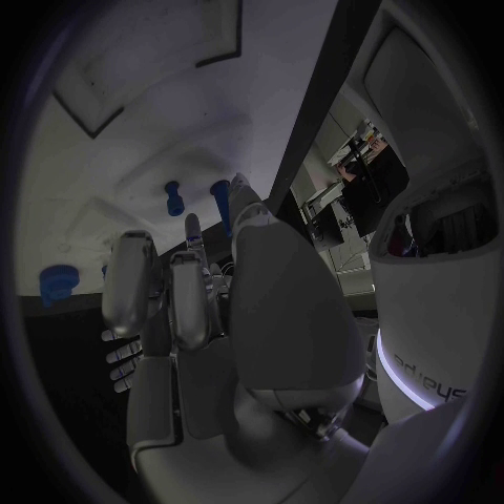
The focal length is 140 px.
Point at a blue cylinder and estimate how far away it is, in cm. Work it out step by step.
Pixel: (175, 204)
Edge pixels: (171, 182), (177, 215)
Size in pixels = sqrt((177 - 171)**2 + (215 - 182)**2) = 34 px
Actual size ~ 2.2 cm
Distance = focal length * actual size / size in pixels = 140 * 2.2 / 34 = 9.1 cm
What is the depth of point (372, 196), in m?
0.689
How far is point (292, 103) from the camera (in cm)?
8.9
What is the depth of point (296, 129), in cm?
12.1
